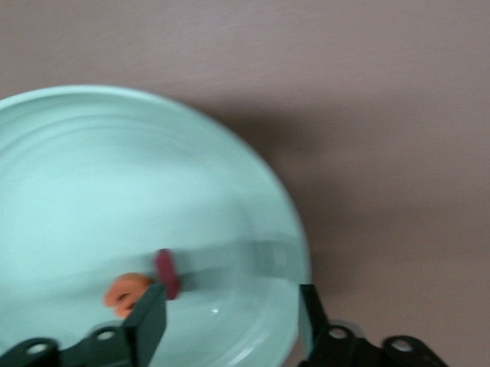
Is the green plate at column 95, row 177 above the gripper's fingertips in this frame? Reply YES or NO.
YES

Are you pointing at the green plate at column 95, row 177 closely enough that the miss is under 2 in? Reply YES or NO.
NO

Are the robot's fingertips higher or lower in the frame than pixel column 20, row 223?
lower

